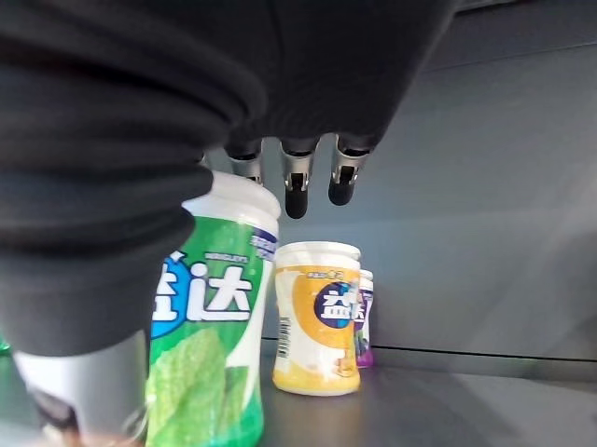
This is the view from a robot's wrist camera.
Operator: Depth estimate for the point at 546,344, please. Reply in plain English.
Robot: From where the picture was taken, the point at 546,344 is about 26.7 centimetres away.
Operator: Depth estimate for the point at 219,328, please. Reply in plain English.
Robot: From where the picture was taken, the point at 219,328 is about 9.1 centimetres away.
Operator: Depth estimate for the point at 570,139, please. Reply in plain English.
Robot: From where the picture was taken, the point at 570,139 is about 27.9 centimetres away.
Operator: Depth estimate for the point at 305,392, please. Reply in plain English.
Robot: From where the picture was taken, the point at 305,392 is about 18.3 centimetres away.
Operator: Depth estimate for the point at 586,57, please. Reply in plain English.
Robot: From where the picture was taken, the point at 586,57 is about 28.1 centimetres away.
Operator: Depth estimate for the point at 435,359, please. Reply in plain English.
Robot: From where the picture was taken, the point at 435,359 is about 29.1 centimetres away.
